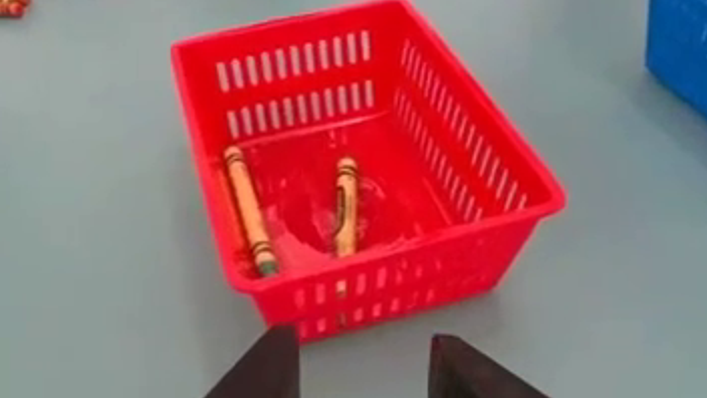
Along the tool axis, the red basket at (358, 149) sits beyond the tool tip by 0.224 m.
